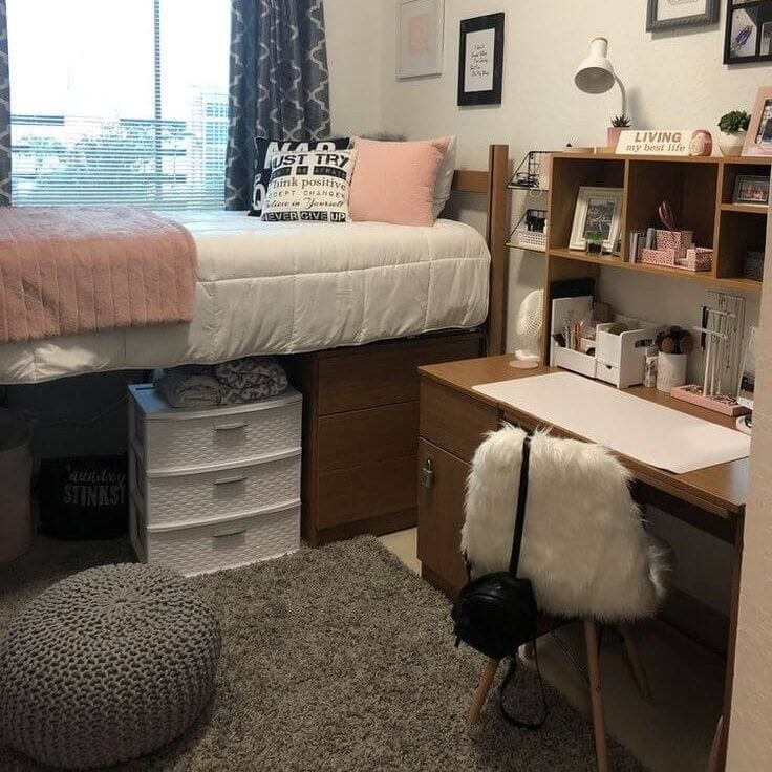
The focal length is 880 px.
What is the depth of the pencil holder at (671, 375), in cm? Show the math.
Edge pixels: (669, 353), (669, 393)
Physical size ~ 10.5 cm
Size in pixels = 393 - 353 = 40 px
Distance = focal length * physical size / size in pixels = 880 * 10.5 / 40 = 231.0 cm
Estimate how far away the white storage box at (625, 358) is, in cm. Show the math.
Edge pixels: (625, 319), (625, 389)
Physical size ~ 18.9 cm
Size in pixels = 389 - 319 = 70 px
Distance = focal length * physical size / size in pixels = 880 * 18.9 / 70 = 237.6 cm
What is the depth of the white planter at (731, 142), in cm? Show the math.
Edge pixels: (717, 144), (744, 144)
Physical size ~ 6.1 cm
Size in pixels = 744 - 717 = 27 px
Distance = focal length * physical size / size in pixels = 880 * 6.1 / 27 = 198.8 cm
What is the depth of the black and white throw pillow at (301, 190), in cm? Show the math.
Edge pixels: (267, 185), (350, 185)
Physical size ~ 29.2 cm
Size in pixels = 350 - 267 = 83 px
Distance = focal length * physical size / size in pixels = 880 * 29.2 / 83 = 309.6 cm
